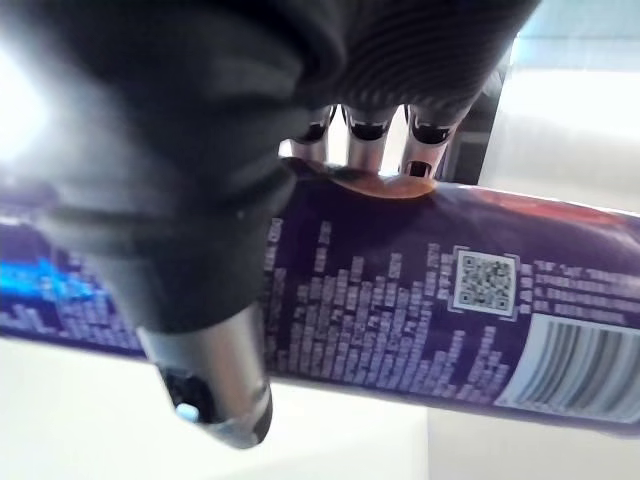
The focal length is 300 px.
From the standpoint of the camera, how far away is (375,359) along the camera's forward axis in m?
0.086

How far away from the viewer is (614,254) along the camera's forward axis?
87mm

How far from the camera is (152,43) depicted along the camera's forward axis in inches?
1.41

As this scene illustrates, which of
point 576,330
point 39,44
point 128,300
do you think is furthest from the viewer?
point 576,330

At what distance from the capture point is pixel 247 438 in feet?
0.259

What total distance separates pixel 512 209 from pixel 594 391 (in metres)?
0.057

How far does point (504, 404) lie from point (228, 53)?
110 millimetres

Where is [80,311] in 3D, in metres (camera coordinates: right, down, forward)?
(-0.066, 0.017, 0.086)

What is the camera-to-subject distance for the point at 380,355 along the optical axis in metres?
0.086

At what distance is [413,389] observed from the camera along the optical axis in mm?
89

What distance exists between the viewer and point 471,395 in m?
0.089

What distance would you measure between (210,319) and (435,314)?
5.8 cm

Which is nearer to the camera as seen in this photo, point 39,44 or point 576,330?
point 39,44

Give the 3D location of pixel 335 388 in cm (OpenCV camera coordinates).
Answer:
(0.7, 4.2, 9.1)

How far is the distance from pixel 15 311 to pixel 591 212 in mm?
179

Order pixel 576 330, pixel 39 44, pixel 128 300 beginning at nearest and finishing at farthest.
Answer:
pixel 39 44, pixel 128 300, pixel 576 330

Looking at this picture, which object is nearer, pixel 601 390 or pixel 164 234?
pixel 164 234

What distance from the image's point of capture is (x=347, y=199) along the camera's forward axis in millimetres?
92

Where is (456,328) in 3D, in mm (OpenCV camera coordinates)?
(39, 21, 82)

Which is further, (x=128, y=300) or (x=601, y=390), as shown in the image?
(x=601, y=390)

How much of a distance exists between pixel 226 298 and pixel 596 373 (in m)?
0.102

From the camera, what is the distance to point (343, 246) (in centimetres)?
8.5

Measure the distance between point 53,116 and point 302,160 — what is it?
0.232ft
